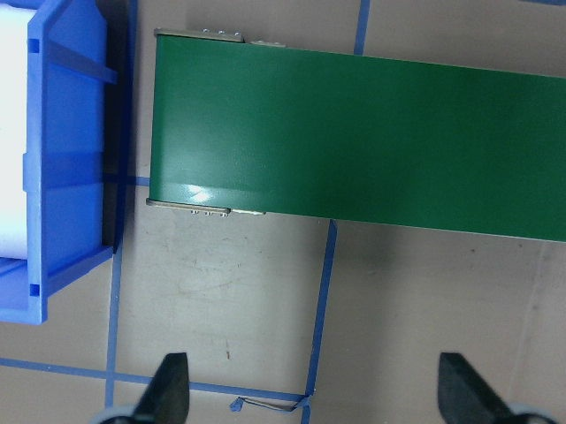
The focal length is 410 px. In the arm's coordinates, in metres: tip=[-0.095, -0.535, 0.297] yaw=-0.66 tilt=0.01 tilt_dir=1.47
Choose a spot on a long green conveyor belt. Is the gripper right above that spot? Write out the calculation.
Long green conveyor belt: pixel (263, 128)
Where the gripper would land: (299, 235)
Error right in the picture ~ -0.033 m
Error up in the picture ~ 0.113 m
Picture right, in the arm's axes = (cos(yaw), sin(yaw)) = (cos(-0.66), sin(-0.66)) = (0.790, -0.613)
Picture up, in the arm's axes = (-sin(yaw), cos(yaw)) = (0.613, 0.790)
Move = error right * picture right + error up * picture up = -0.033 * (0.790, -0.613) + 0.113 * (0.613, 0.790) = (0.043, 0.109) m
New position = tip + move = (-0.095, -0.535) + (0.043, 0.109) = (-0.052, -0.426) m
Distance to move = sqrt(0.043**2 + 0.109**2) = 0.117 m
Lined up (within 0.02 m)? 0.117 >= 0.02, so no
